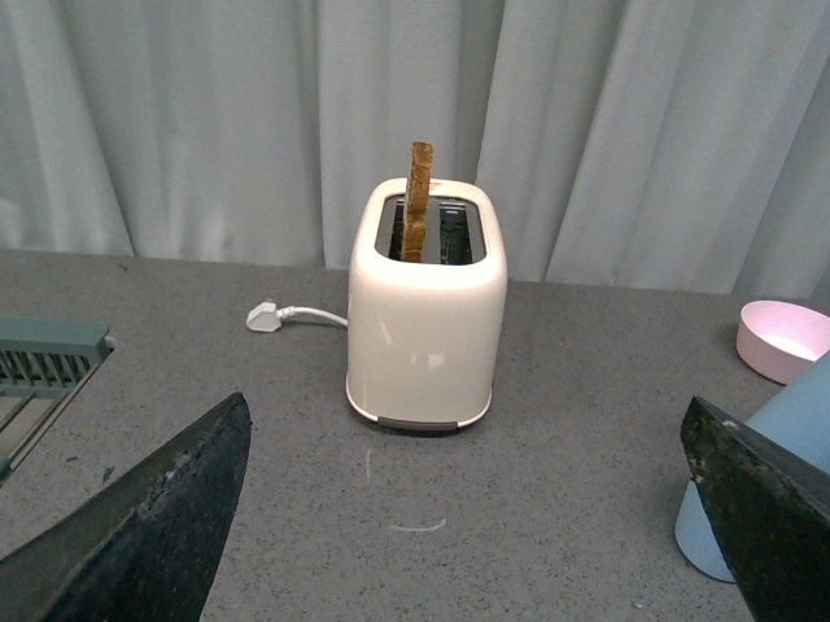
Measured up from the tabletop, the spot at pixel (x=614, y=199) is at 5.1 in.
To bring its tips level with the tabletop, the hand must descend 10.9 in.
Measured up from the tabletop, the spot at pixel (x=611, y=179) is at 6.1 in.
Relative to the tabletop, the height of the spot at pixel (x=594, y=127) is 8.4 in.
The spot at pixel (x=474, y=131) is 7.6 in above the tabletop.
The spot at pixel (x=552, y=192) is 5.0 in above the tabletop.
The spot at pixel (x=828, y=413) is 6.1 in above the tabletop.
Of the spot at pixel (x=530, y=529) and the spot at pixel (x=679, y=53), the spot at pixel (x=679, y=53) is higher.
